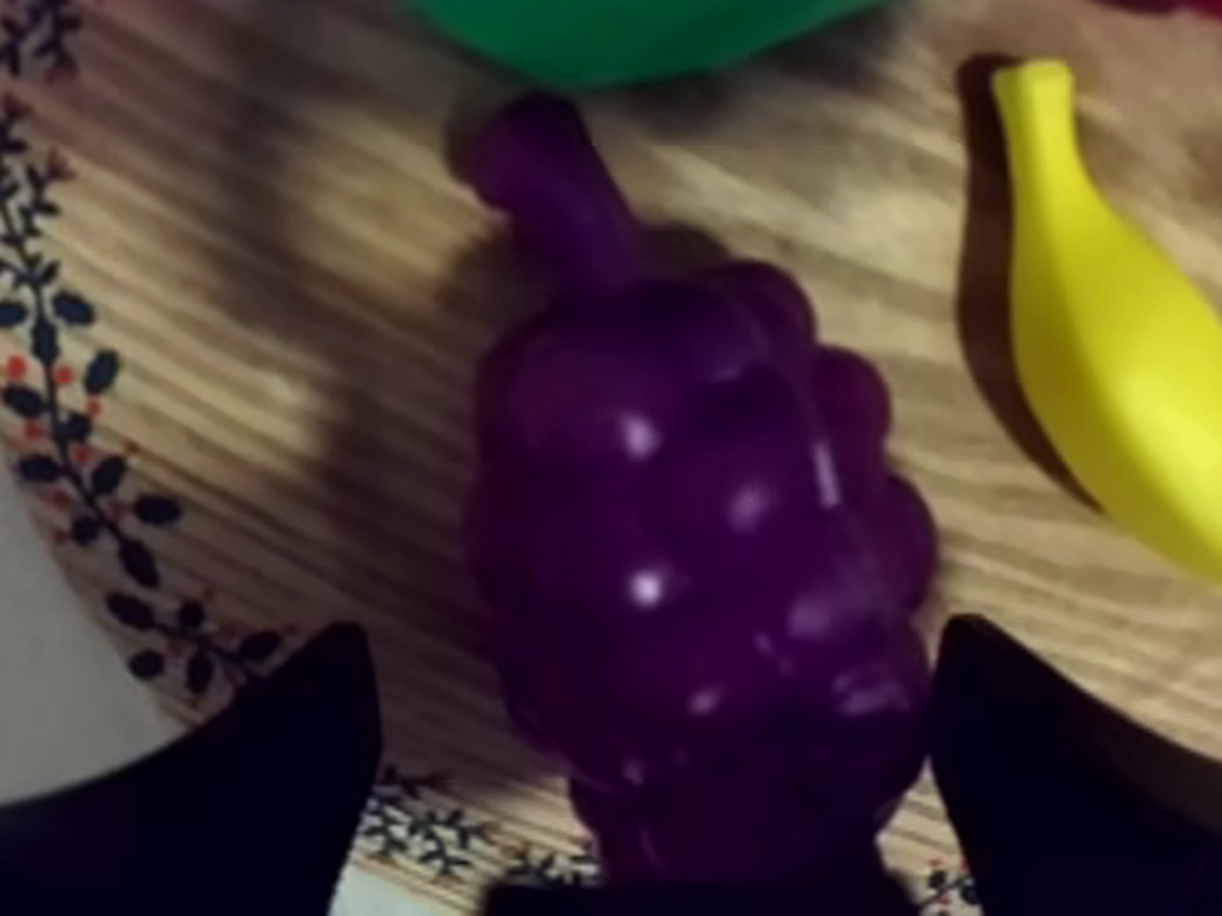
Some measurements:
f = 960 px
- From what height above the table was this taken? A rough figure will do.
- 0.14 m
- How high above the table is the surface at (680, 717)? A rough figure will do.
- 0.07 m
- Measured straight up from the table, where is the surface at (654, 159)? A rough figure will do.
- 0.00 m
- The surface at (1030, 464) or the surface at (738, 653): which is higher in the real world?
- The surface at (738, 653)
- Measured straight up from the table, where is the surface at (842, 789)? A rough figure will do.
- 0.07 m
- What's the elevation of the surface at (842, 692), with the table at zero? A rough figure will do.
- 0.06 m
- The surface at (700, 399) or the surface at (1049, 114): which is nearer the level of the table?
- The surface at (1049, 114)
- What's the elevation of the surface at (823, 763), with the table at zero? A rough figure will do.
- 0.07 m
